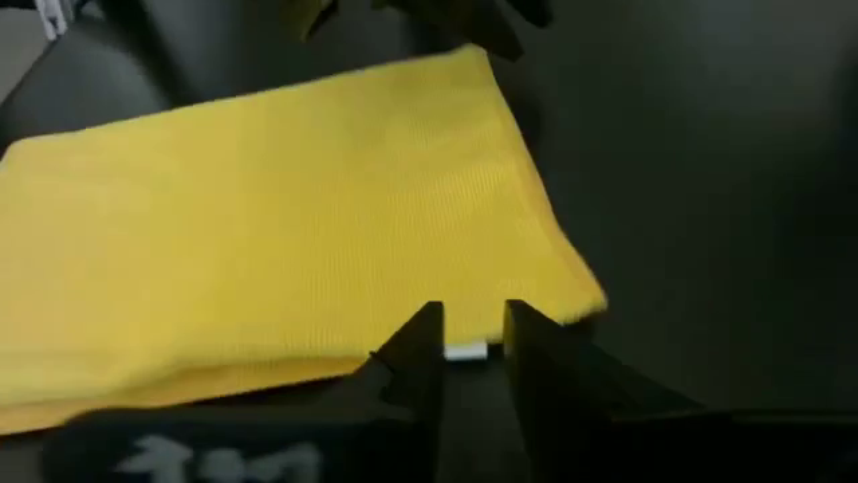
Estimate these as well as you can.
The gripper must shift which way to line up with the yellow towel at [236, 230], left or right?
Left.

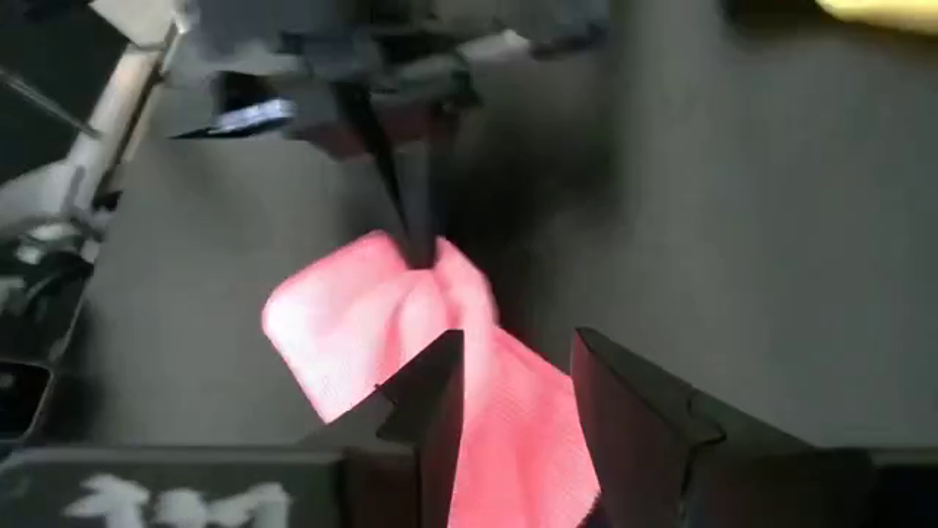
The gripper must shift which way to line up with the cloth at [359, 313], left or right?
Left.

